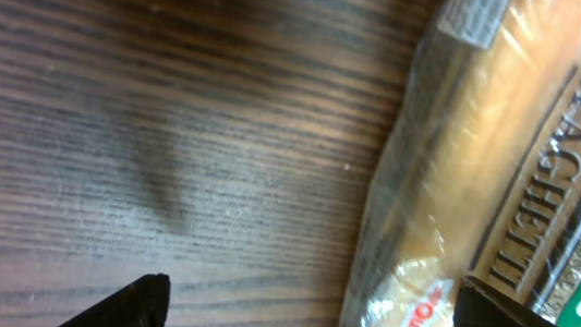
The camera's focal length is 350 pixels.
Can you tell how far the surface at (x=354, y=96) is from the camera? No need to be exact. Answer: Approximately 100mm.
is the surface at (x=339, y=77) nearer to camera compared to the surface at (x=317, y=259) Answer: Yes
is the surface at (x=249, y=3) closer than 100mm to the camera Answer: Yes
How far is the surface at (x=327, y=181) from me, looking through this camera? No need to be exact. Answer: It's about 112mm away.
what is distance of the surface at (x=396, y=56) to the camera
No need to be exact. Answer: Its depth is about 96mm.
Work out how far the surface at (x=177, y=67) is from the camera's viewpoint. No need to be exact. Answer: Depth: 89mm.
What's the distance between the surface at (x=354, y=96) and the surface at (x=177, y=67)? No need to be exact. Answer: Approximately 48mm.
